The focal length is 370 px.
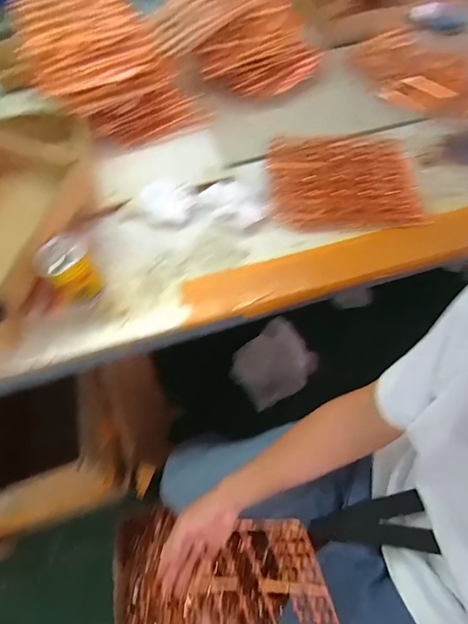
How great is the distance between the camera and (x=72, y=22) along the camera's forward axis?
1.931ft

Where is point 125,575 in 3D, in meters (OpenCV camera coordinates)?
(-0.226, 0.547, 0.765)

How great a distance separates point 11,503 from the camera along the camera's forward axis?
0.700 metres

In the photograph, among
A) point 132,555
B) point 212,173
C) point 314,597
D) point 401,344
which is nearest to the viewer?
point 314,597

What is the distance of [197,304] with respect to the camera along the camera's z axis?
541 mm

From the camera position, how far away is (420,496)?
1.430 ft

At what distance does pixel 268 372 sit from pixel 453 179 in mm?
671

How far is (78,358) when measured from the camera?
1.763 ft

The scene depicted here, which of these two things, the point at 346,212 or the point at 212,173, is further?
the point at 212,173

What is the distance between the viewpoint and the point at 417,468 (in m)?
0.443

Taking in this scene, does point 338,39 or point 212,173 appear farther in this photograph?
point 338,39

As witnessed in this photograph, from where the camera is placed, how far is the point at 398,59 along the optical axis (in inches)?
29.25

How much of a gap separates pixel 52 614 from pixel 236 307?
1.201 meters

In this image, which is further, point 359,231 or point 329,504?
point 359,231

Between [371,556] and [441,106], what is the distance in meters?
0.785

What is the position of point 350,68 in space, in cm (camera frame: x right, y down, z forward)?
(22.9, -47.8, 72.4)

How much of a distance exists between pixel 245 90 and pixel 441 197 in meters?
0.427

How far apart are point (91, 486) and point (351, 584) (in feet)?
1.660

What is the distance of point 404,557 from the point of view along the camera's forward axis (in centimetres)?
43.5

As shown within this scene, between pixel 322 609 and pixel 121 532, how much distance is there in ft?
1.695

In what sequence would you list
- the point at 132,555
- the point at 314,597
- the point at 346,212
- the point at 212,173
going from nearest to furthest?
the point at 314,597 < the point at 346,212 < the point at 212,173 < the point at 132,555

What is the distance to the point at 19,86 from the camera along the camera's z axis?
74.9 centimetres

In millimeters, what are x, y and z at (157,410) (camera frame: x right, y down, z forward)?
(-247, 318, 1194)
